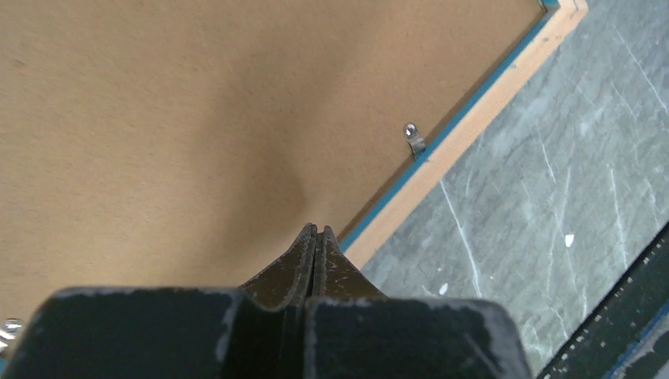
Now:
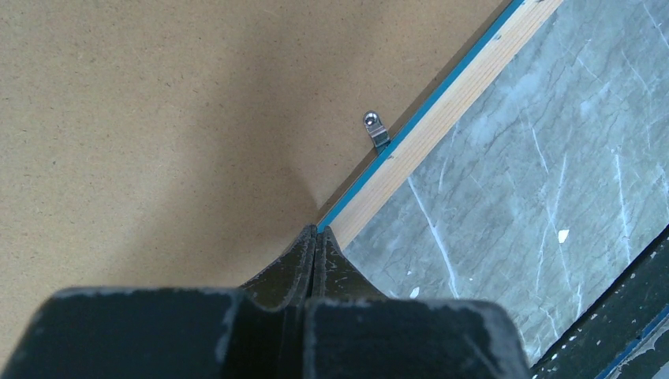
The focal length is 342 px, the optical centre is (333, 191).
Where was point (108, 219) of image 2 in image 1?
[196, 207]
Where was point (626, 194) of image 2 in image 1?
[621, 204]
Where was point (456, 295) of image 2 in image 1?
[478, 293]
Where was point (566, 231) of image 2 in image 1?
[571, 236]
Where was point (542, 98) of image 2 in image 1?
[549, 118]
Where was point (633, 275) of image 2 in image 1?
[629, 280]
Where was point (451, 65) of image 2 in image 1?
[480, 87]
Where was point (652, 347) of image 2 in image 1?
[651, 350]
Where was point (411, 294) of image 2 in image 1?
[440, 289]
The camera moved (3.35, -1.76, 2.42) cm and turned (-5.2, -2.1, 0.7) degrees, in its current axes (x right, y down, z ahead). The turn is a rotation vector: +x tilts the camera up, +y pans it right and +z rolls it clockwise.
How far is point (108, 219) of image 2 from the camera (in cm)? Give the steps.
Same point in image 1: (196, 207)
Lens distortion: small
Without the rotation = (196, 207) rotated by (5.2, 2.1, -0.7) degrees = (210, 178)
Disparity in x = 210 - 108 = 102 px
Pixels from centre = 210 - 333 = -123 px
Depth = (focal length × move right - pixels from centre × move ahead) / disparity = (342 × 3.35 - (-123) × 2.42) / 102 = (1145.7 - (-297.66)) / 102 = 1443.36 / 102 = 14.2 cm
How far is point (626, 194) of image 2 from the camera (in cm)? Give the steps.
Same point in image 1: (621, 204)
Lens distortion: small
Without the rotation = (621, 204) rotated by (5.2, 2.1, -0.7) degrees = (643, 169)
Disparity in y = 169 - 194 = -25 px
Pixels from centre = 169 - 191 = -22 px
Depth = (focal length × move down - pixels from centre × move ahead) / disparity = (342 × (-1.76) - (-22) × 2.42) / (-25) = (-601.92 - (-53.24)) / (-25) = -548.68 / (-25) = 21.9 cm
